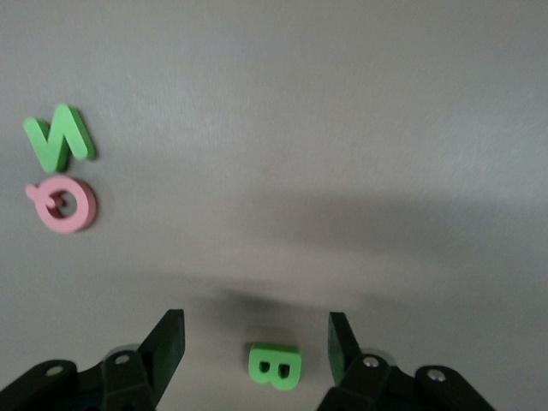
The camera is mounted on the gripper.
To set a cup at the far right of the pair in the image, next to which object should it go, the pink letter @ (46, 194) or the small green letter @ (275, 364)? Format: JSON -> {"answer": "the small green letter"}
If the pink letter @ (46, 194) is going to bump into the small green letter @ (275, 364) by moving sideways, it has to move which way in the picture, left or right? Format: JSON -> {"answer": "right"}
